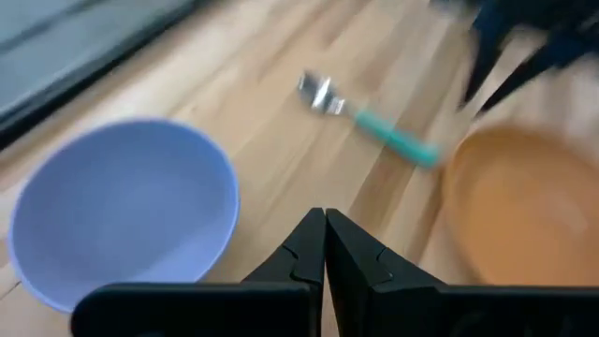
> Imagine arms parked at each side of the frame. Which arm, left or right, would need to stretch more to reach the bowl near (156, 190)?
right
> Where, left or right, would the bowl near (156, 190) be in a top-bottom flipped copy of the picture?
left
